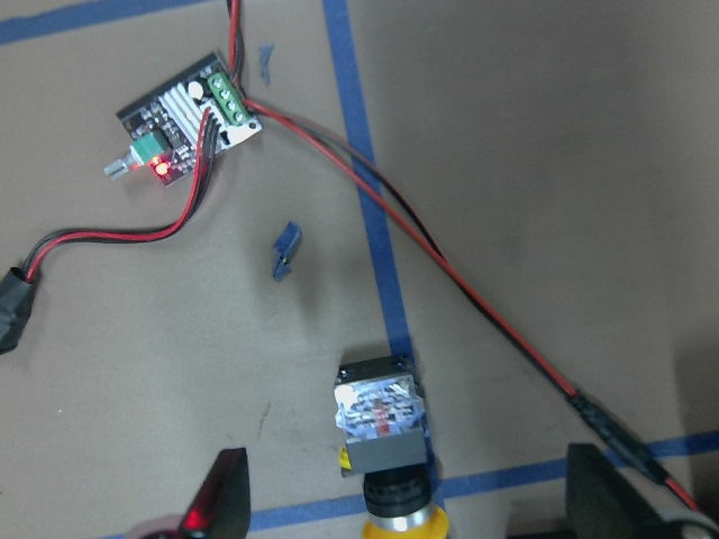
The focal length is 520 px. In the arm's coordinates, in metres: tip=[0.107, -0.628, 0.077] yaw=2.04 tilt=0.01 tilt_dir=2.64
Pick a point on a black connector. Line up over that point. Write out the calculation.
Black connector: at (16, 292)
Going straight down, the gripper lands at: (393, 397)
Error right in the image ≈ -0.161 m
Error up in the image ≈ 0.045 m
Image right, in the arm's axes = (cos(yaw), sin(yaw)) = (cos(2.04), sin(2.04)) = (-0.452, 0.892)
Image up, in the arm's axes = (-sin(yaw), cos(yaw)) = (-0.892, -0.452)
Move = error right × image right + error up × image up = -0.161 × (-0.452, 0.892) + 0.045 × (-0.892, -0.452) = (0.033, -0.164) m
New position = tip + move = (0.107, -0.628) + (0.033, -0.164) = (0.140, -0.792) m
Distance to move = √(0.033² + (-0.164)²) = 0.167 m
Lined up before the move (within 0.02 m)? 0.167 ≥ 0.02, so no
